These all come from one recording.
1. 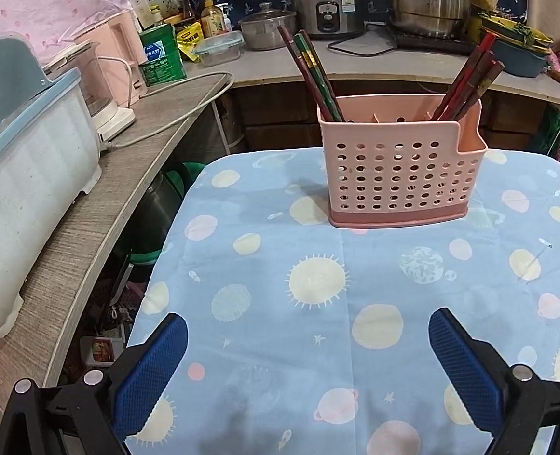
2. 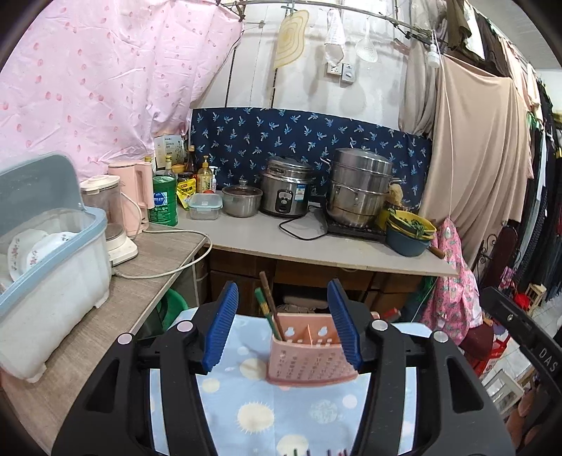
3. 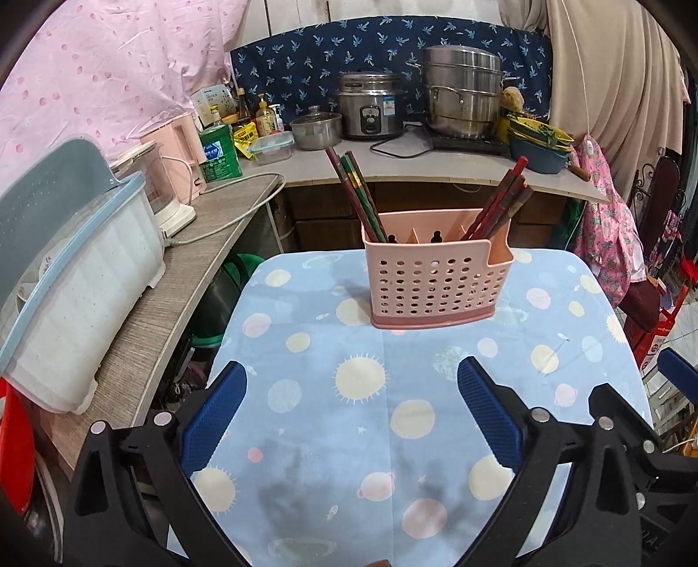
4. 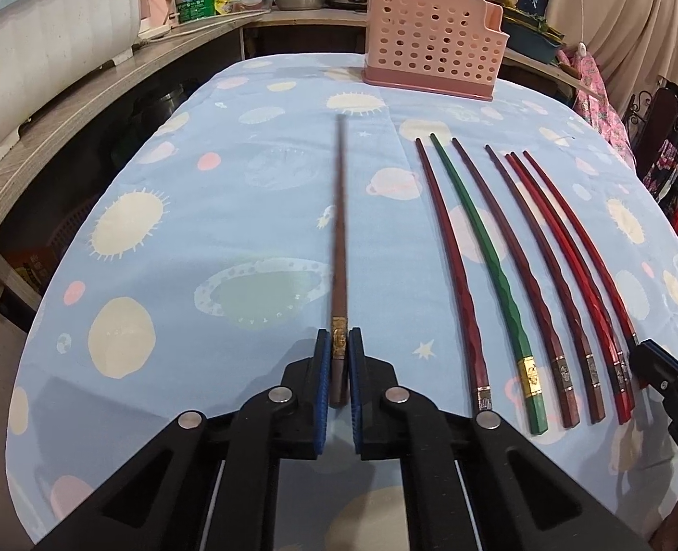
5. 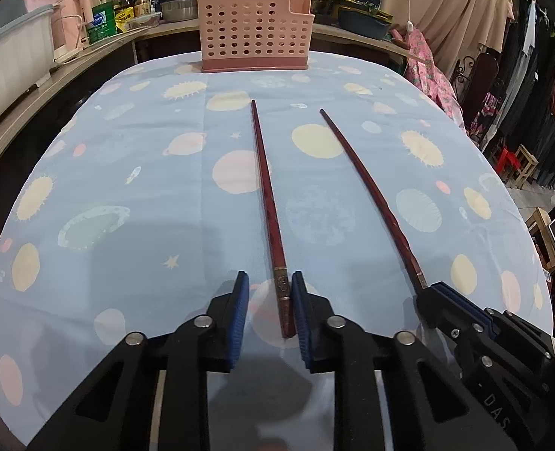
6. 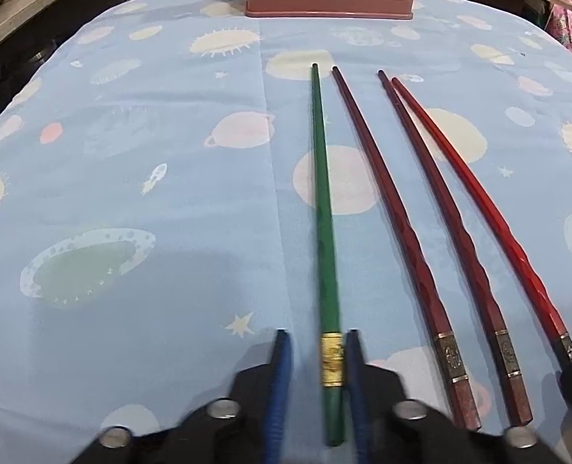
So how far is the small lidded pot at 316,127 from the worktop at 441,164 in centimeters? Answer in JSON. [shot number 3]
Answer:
{"answer_cm": 43.1}
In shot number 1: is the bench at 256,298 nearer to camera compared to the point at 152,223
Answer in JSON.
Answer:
{"answer": true}
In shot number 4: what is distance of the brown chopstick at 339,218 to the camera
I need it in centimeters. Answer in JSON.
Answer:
{"answer_cm": 17.3}
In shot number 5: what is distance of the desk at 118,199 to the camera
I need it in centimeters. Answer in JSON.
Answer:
{"answer_cm": 15.3}
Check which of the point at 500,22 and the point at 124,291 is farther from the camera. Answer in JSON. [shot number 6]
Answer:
{"answer": "point at 500,22"}
